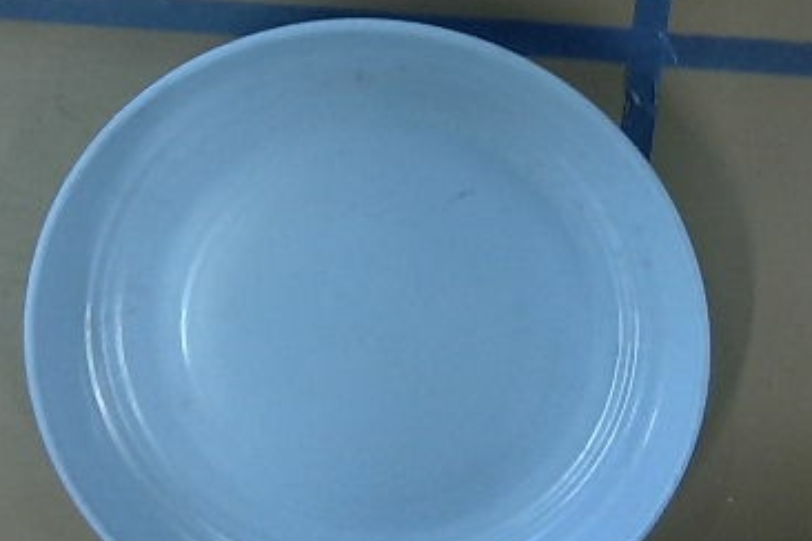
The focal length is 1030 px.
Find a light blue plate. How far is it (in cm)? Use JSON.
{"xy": [369, 307], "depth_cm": 31.6}
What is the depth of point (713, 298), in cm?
31.3
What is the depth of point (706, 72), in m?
0.295
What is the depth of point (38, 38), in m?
0.302
